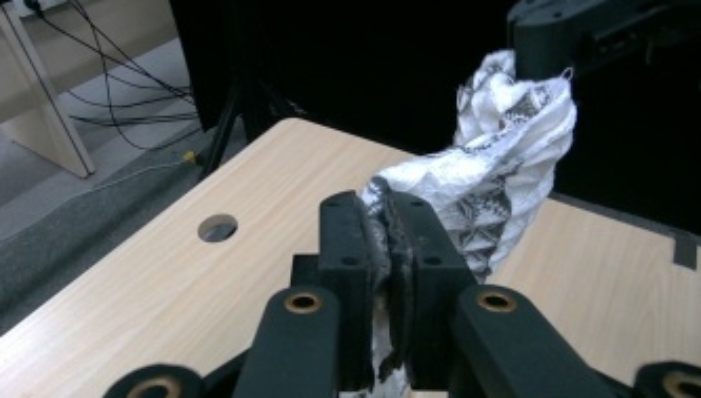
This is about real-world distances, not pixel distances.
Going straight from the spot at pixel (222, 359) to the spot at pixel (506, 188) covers 1.2 feet.
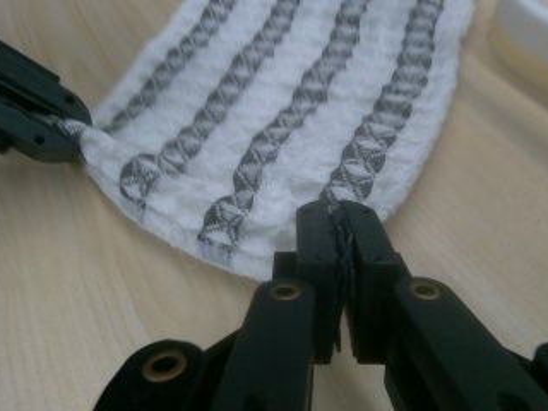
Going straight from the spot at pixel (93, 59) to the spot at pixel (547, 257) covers 0.7 feet.
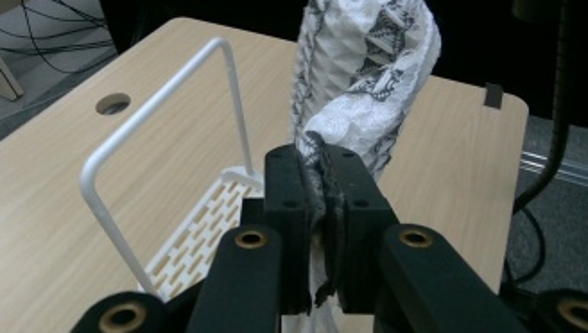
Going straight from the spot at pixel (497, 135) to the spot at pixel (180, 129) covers 1.3 feet.
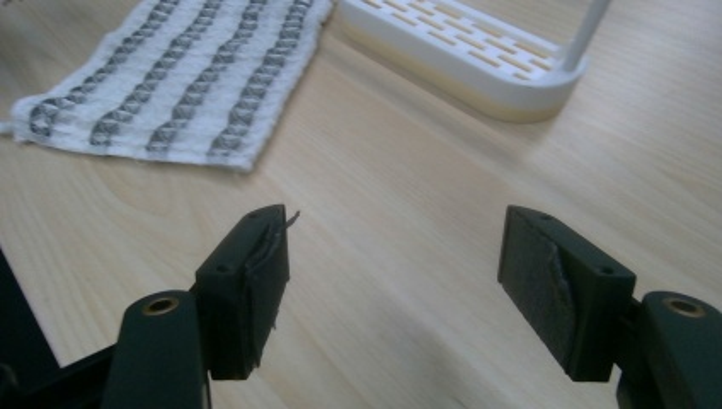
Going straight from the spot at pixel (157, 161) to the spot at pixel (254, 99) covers 0.2 feet.
